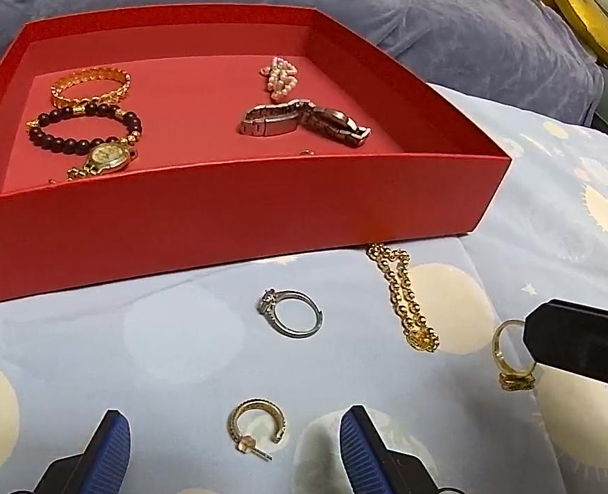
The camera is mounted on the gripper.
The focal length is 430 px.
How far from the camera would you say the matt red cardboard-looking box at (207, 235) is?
0.157 meters.
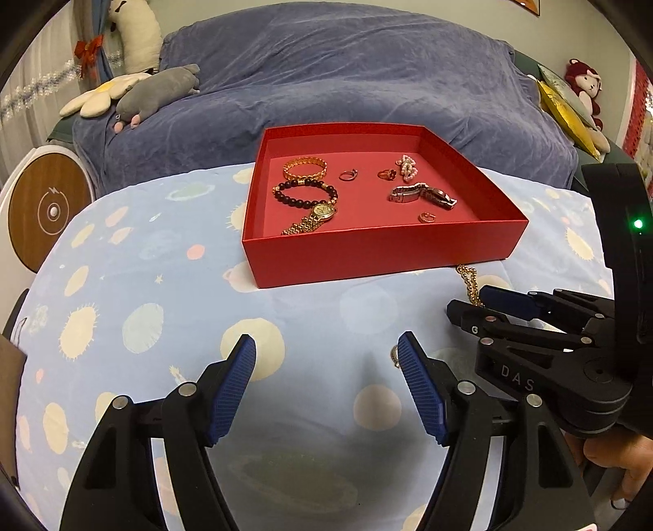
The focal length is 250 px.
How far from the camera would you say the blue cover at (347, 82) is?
0.762 meters.
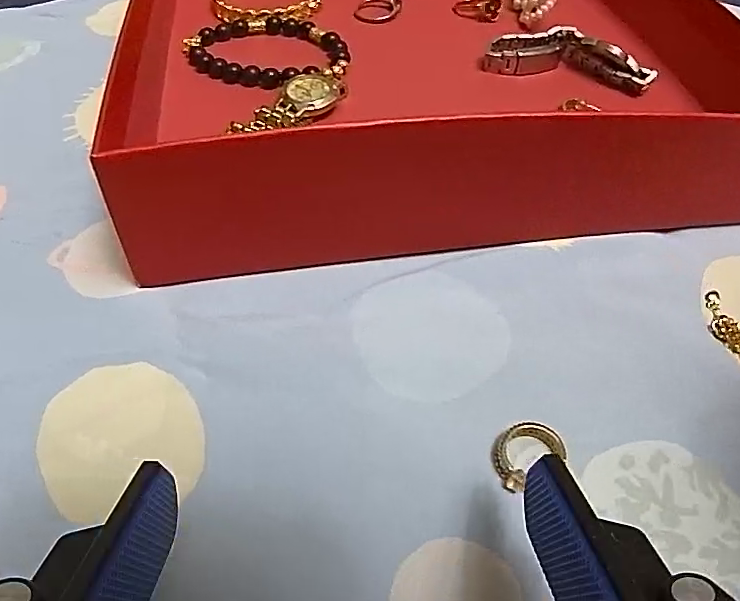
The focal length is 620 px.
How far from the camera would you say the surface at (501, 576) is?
0.128 meters.
